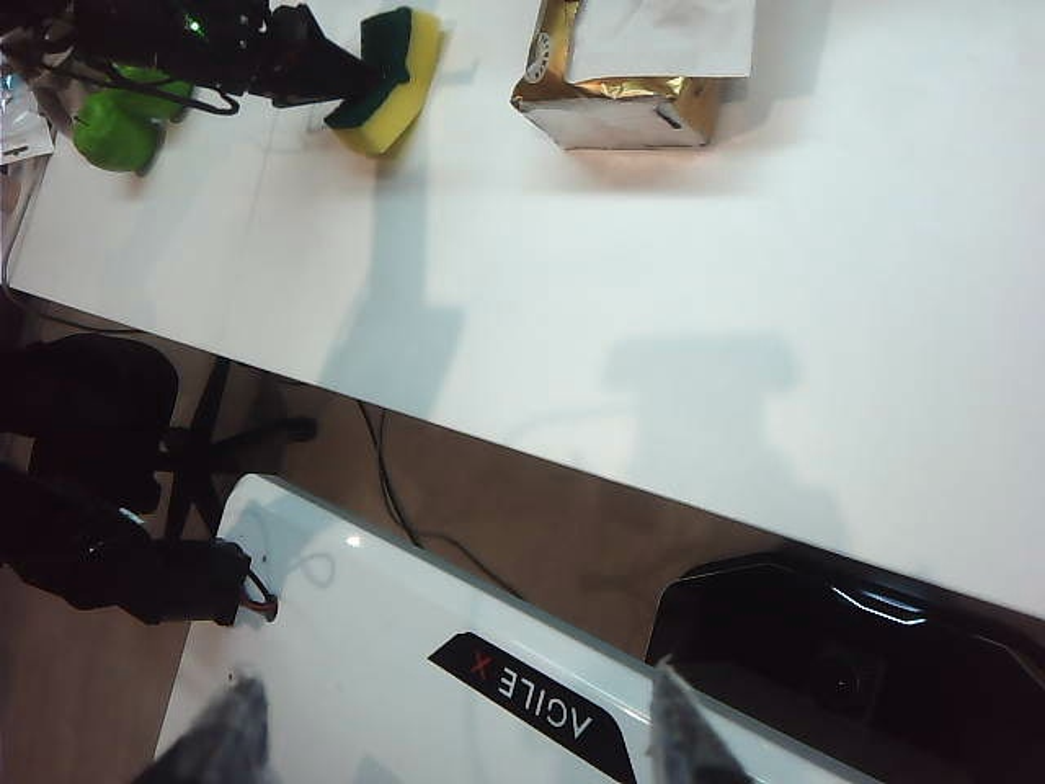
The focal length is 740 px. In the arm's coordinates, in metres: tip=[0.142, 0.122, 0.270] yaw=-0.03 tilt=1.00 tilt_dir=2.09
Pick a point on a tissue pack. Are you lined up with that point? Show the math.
Tissue pack: pixel (608, 113)
Going straight down, the gripper lands at: (933, 624)
Error right in the image ≈ -0.109 m
Error up in the image ≈ 0.240 m
Image right, in the arm's axes = (cos(yaw), sin(yaw)) = (cos(-0.03), sin(-0.03)) = (1.000, -0.030)
Image up, in the arm's axes = (-sin(yaw), cos(yaw)) = (0.030, 1.000)
Move = error right * image right + error up * image up = -0.109 * (1.000, -0.030) + 0.240 * (0.030, 1.000) = (-0.102, 0.243) m
New position = tip + move = (0.142, 0.122) + (-0.102, 0.243) = (0.040, 0.365) m
Distance to move = sqrt((-0.102)^2 + 0.243^2) = 0.264 m
Lined up (within 0.02 m)? 0.264 >= 0.02, so no
